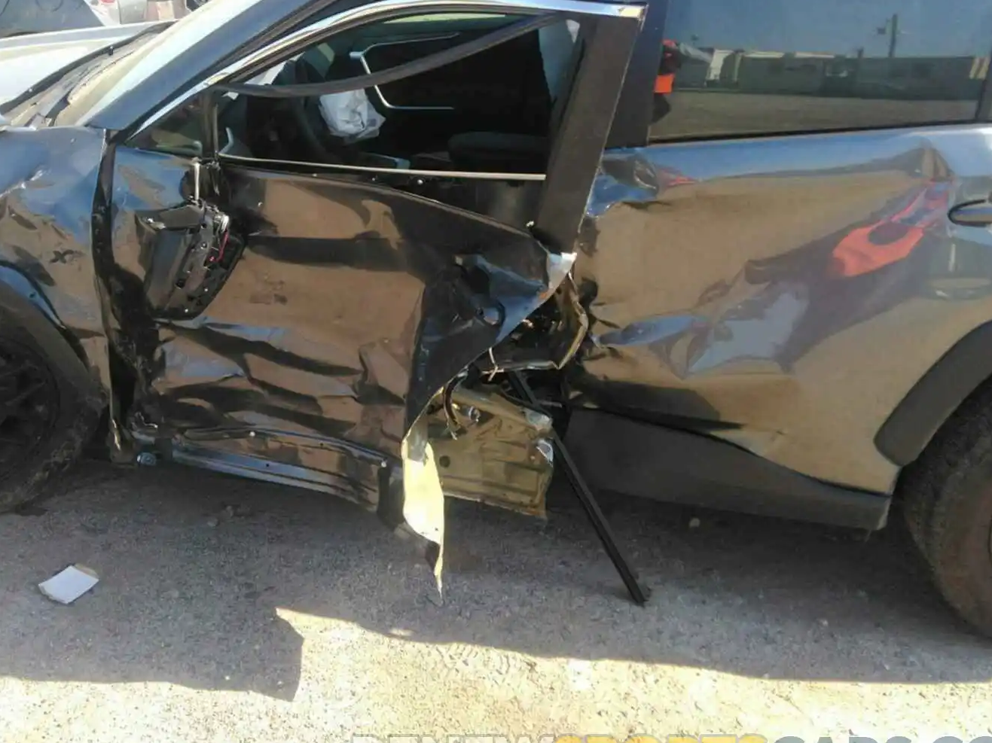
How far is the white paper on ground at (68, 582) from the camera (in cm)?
272.7
